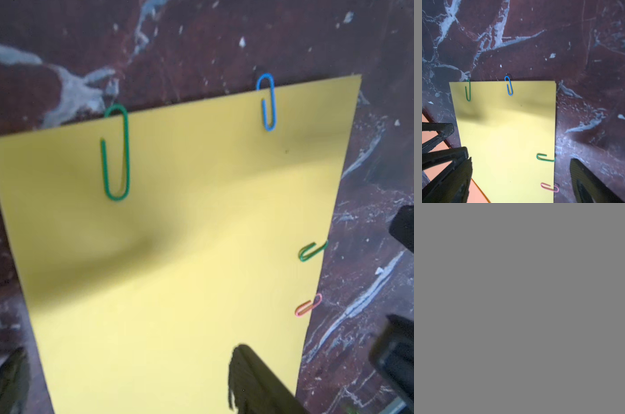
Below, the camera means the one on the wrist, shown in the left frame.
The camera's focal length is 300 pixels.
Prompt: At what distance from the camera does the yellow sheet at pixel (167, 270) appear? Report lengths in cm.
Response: 12.1 centimeters

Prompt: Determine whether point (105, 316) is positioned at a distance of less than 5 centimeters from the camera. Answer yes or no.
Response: no

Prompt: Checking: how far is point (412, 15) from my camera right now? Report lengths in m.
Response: 0.165 meters

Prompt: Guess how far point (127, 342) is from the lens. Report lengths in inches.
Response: 4.8 inches

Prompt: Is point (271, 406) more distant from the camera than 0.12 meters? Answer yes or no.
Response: no

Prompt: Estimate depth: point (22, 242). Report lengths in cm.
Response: 8.0 centimeters

